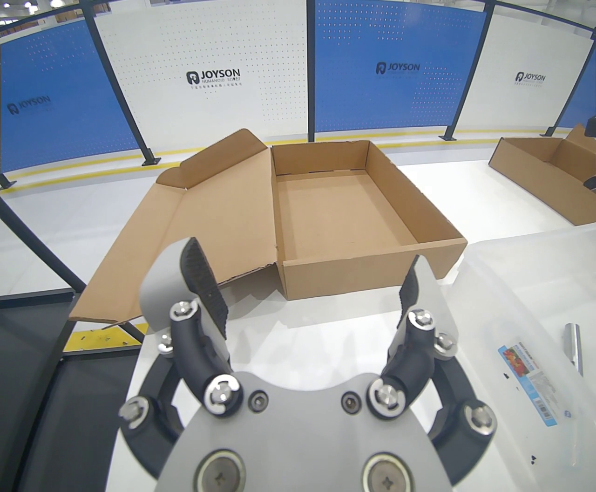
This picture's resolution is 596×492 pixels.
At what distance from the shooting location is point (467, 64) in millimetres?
1653

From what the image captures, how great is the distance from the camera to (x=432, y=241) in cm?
30.0

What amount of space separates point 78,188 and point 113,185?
0.267 meters

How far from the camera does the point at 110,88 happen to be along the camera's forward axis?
1291 millimetres

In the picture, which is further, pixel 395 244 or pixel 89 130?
pixel 89 130

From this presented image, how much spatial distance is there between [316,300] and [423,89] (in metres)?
2.267

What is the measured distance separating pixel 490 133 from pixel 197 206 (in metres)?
3.356

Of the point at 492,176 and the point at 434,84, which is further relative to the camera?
the point at 434,84

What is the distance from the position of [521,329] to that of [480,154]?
2.678m

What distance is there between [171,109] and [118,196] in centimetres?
68.7

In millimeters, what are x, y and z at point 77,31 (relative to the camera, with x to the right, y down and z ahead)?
(-1193, -1194, 1065)

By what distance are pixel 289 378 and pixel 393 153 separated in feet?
7.202

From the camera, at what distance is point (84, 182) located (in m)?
1.543

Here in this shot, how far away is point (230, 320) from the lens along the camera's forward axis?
25.5 cm

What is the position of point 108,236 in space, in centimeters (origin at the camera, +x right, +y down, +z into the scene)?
(-98.5, -4.6, 117.3)

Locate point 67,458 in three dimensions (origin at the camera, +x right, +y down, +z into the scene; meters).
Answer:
(-0.552, 0.532, 0.470)

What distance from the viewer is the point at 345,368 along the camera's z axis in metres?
0.215

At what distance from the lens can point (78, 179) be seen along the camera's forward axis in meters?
1.530

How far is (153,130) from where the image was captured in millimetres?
1512

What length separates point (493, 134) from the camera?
2371mm

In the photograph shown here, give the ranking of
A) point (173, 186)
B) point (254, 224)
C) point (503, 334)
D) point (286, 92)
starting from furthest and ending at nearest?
1. point (286, 92)
2. point (173, 186)
3. point (254, 224)
4. point (503, 334)

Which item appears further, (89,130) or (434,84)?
(434,84)

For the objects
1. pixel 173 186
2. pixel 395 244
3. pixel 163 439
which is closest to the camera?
pixel 163 439
